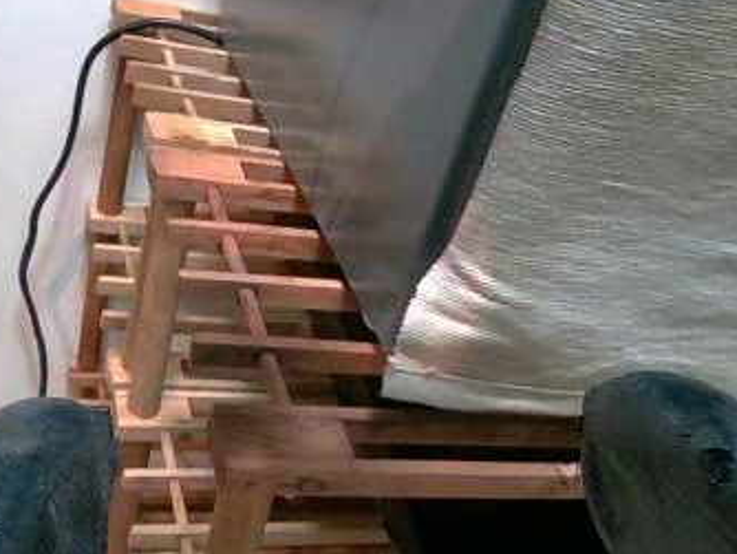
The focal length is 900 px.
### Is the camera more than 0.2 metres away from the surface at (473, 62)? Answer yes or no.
yes

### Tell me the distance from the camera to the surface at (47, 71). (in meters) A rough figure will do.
0.72 metres

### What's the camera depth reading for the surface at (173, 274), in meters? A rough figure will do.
0.54 metres

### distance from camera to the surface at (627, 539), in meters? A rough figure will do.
0.09 metres

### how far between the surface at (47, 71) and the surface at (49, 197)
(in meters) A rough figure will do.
0.12 metres

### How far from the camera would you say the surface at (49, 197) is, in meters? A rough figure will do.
0.78 metres

